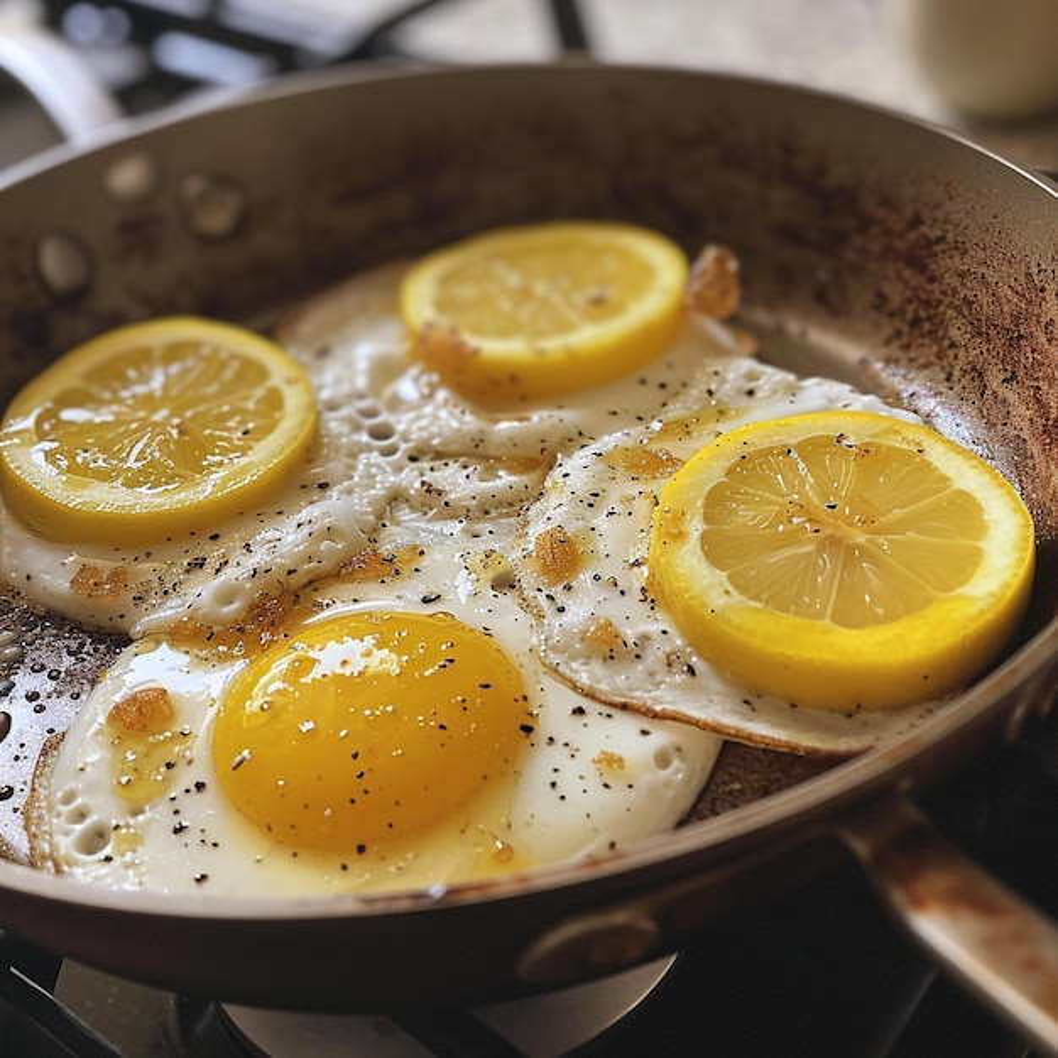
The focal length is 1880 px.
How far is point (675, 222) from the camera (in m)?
0.388
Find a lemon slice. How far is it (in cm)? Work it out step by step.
Position in the image: (842, 560)
Edges: (649, 539), (1031, 580)
Size in the image = √((1031 − 649)² + (580 − 539)²) = 384 px
True size ≈ 5.7 cm
Distance = focal length × true size ÷ size in the image = 1880 × 5.7 ÷ 384 = 27.9 cm
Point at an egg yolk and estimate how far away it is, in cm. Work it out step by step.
Position in the image: (369, 729)
Edges: (217, 773), (521, 681)
Size in the image = √((521 − 217)² + (773 − 681)²) = 318 px
True size ≈ 4.6 cm
Distance = focal length × true size ÷ size in the image = 1880 × 4.6 ÷ 318 = 27.2 cm
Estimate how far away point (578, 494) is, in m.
0.309
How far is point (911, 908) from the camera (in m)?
0.215
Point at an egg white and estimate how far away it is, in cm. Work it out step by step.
Position in the image: (492, 834)
Edges: (36, 798), (715, 737)
Size in the image = √((715 − 36)² + (798 − 737)²) = 682 px
True size ≈ 9.8 cm
Distance = focal length × true size ÷ size in the image = 1880 × 9.8 ÷ 682 = 27.0 cm
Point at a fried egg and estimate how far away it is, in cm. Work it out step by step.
Position in the image: (359, 742)
Edges: (44, 773), (714, 737)
Size in the image = √((714 − 44)² + (773 − 737)²) = 671 px
True size ≈ 9.7 cm
Distance = focal length × true size ÷ size in the image = 1880 × 9.7 ÷ 671 = 27.2 cm
